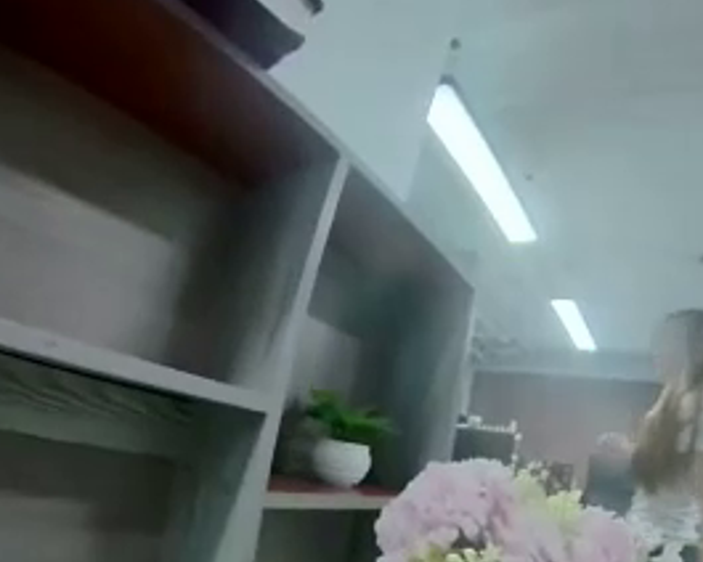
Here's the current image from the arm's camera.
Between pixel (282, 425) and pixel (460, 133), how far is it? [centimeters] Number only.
181.6
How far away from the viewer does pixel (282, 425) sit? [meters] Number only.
0.434
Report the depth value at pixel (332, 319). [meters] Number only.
0.512
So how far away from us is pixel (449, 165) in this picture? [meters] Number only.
2.723
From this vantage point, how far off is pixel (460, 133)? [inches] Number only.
75.5
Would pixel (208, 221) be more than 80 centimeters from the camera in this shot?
No.
